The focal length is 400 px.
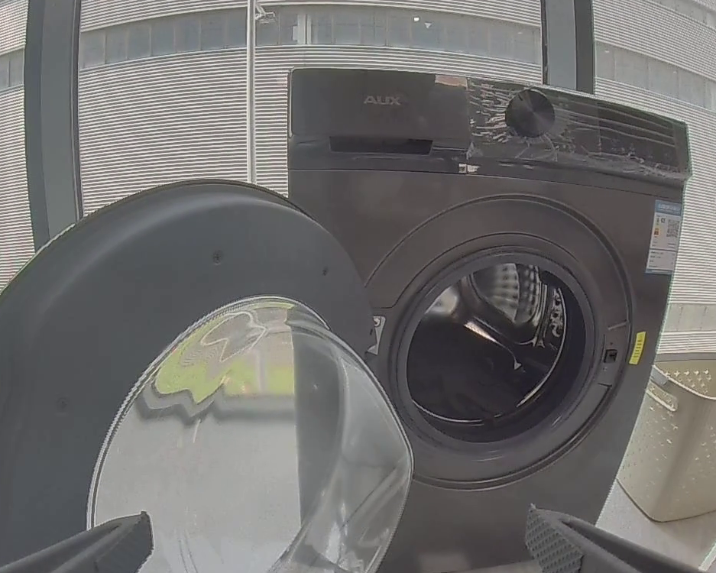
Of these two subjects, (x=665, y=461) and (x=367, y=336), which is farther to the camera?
(x=665, y=461)

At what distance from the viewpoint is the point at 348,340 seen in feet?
1.35

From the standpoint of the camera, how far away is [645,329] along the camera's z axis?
551 mm

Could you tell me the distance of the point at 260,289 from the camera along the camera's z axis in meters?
0.29

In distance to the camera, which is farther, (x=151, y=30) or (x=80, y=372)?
(x=151, y=30)

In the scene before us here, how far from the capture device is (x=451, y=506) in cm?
59.6

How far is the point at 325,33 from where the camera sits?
101.3 centimetres

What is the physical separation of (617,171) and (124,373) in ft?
1.95

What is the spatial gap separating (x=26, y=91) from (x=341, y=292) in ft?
3.67

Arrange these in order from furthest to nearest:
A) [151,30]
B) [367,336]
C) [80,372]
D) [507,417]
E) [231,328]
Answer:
[151,30], [507,417], [367,336], [231,328], [80,372]

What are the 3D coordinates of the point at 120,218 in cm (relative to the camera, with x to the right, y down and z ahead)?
(-13.1, -3.9, 19.7)

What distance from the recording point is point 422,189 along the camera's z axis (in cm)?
47.2

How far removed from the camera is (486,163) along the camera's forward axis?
0.47m

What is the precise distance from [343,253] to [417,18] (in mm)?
992

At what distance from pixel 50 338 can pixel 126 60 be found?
119.1 centimetres

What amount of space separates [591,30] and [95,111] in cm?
143.1

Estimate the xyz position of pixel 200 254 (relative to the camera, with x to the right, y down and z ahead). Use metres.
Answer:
(-0.097, -0.021, 0.234)

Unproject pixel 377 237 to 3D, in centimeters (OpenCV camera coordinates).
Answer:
(2.4, -5.9, 48.3)

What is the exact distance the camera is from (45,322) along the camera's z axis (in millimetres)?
155

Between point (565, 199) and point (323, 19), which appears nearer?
point (565, 199)

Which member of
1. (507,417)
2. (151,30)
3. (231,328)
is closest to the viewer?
(231,328)

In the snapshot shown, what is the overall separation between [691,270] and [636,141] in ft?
3.86

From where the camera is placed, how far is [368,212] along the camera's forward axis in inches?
18.68
